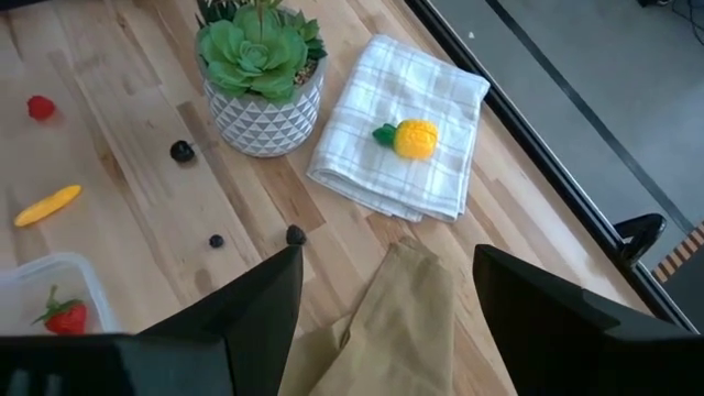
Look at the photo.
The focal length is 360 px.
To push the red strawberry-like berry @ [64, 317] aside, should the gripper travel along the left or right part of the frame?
left
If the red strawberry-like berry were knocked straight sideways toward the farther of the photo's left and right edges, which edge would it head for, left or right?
right
